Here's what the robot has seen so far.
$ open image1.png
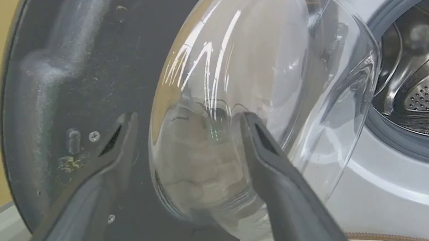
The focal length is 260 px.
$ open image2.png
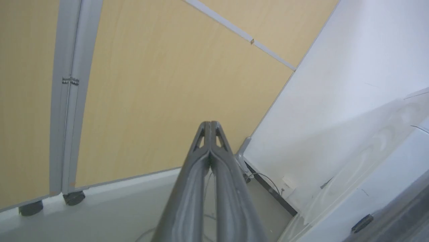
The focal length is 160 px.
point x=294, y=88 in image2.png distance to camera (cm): 106.0
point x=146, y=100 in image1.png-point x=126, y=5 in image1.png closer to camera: point x=126, y=5 in image1.png
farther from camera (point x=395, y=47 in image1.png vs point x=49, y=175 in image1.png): point x=395, y=47 in image1.png
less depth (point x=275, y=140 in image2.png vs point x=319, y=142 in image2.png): point x=319, y=142 in image2.png
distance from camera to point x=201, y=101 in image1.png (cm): 20.4
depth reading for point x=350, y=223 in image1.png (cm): 62.2
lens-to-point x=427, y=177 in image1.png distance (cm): 52.3
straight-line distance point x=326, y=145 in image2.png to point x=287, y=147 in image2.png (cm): 23.1
